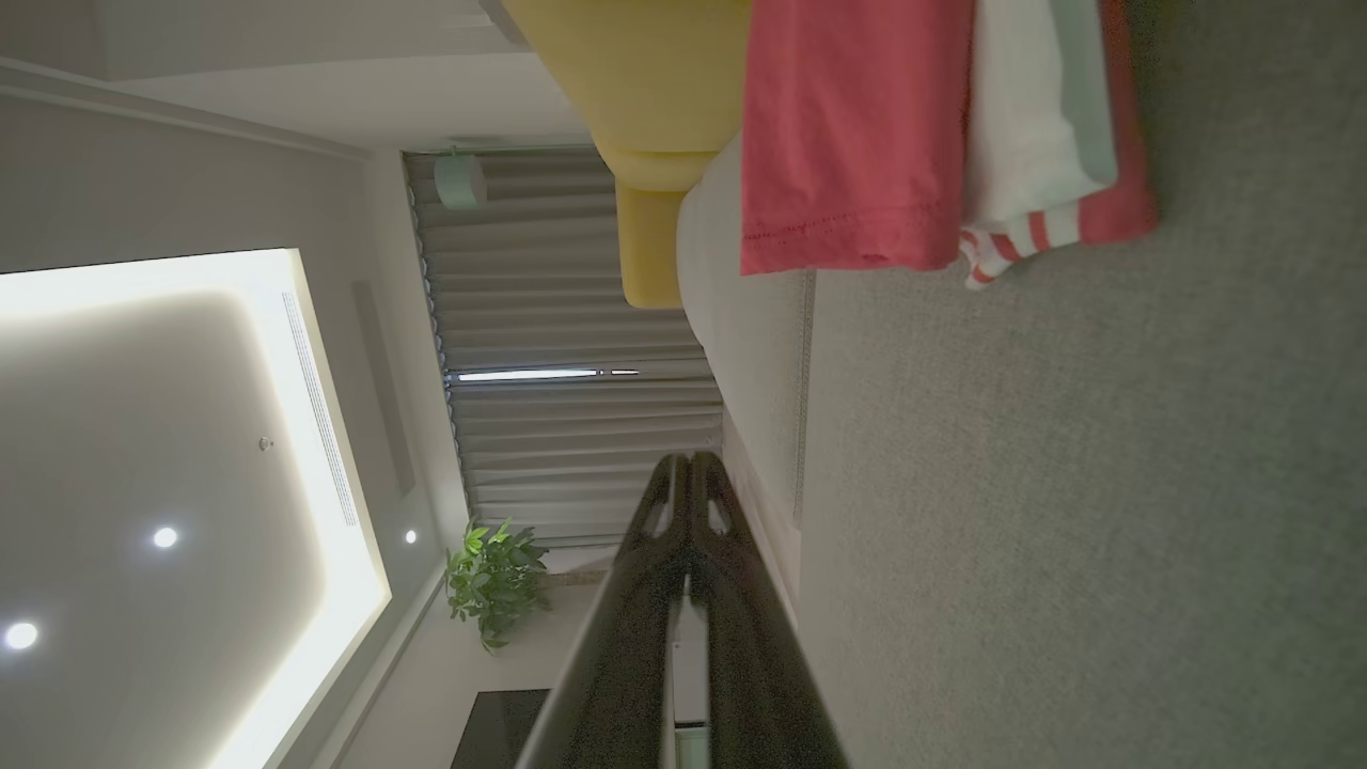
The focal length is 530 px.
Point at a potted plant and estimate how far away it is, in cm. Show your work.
Pixel: (496, 567)
Opposite edges: (492, 535), (501, 646)
Size in pixels = sqrt((501 - 492)^2 + (646 - 535)^2) = 111 px
True size ≈ 70.4 cm
Depth = focal length * true size / size in pixels = 530 * 70.4 / 111 = 336.1 cm
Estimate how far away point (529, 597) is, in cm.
343.6
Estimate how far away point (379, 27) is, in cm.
144.4
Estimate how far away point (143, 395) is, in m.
1.881
